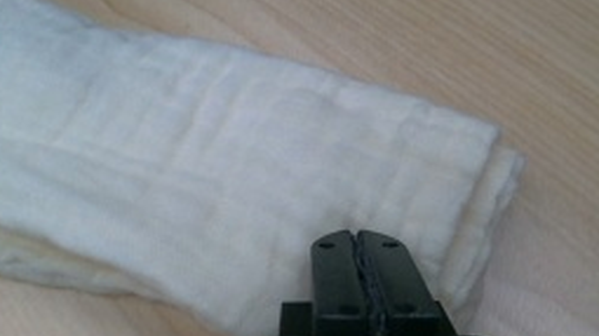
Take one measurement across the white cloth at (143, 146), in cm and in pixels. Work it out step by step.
Real span ≈ 6.7 cm
Endpoints: (102, 289), (175, 38)
Span in pixels = sqrt((175 - 102)^2 + (289 - 38)^2) = 261 px
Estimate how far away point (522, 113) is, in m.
0.135
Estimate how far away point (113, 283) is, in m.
0.121
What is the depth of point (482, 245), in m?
0.100
